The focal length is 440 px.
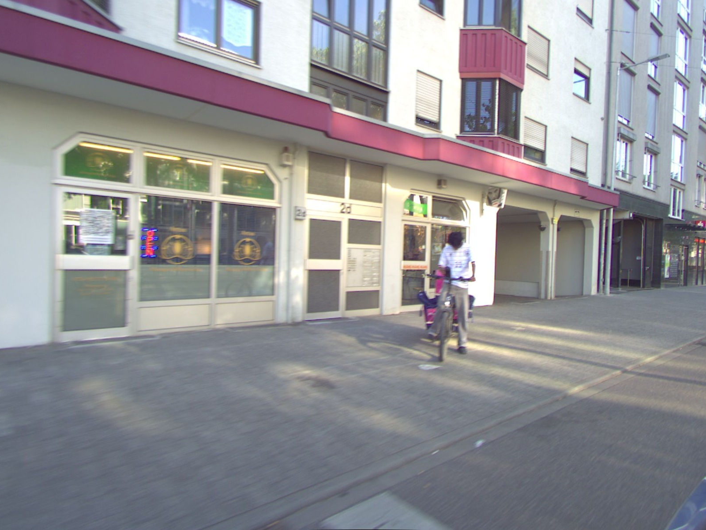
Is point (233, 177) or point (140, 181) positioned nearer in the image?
point (140, 181)

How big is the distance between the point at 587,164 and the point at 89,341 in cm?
1686

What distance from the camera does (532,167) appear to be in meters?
11.6

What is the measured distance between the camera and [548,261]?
1491 cm

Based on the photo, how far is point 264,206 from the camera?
27.1ft

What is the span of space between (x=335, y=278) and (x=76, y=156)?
205 inches

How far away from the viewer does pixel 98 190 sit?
21.5 ft

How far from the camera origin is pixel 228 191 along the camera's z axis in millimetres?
7749

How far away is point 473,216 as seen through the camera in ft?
39.6

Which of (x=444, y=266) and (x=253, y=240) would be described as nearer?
(x=444, y=266)

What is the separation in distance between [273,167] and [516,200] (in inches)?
328

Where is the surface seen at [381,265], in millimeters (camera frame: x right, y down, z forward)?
(668, 14, 10104)

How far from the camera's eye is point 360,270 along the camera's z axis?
31.8 feet

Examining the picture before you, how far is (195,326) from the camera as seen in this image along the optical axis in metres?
7.53

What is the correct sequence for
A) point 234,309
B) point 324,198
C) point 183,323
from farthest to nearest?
point 324,198 → point 234,309 → point 183,323

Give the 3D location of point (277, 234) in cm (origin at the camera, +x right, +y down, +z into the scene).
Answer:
(-144, -55, 836)

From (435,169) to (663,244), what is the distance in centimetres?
1830

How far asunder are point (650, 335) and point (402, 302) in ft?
16.6

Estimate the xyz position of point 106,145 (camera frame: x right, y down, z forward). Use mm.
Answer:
(-3661, -1709, 6597)

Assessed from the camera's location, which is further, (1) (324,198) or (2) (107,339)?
(1) (324,198)

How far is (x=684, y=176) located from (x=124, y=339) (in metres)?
29.2

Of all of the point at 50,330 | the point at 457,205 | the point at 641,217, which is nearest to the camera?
the point at 50,330

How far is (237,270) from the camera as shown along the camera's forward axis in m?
7.97
